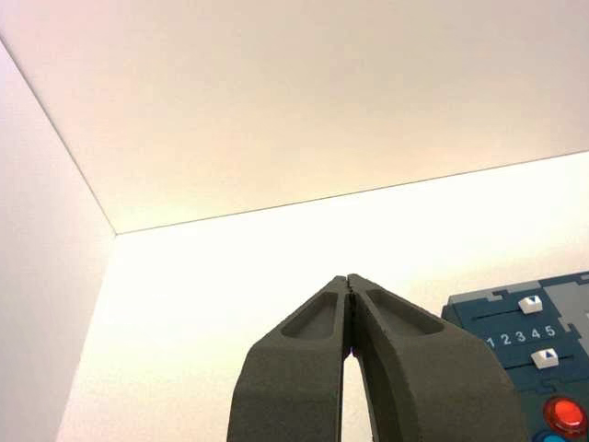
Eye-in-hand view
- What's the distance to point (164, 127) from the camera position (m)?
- Around 0.567 m
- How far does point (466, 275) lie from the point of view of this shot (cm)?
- Around 51.5 cm
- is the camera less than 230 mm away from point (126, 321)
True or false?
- False
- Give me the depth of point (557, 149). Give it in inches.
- Around 26.2 in
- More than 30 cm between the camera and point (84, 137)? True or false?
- True
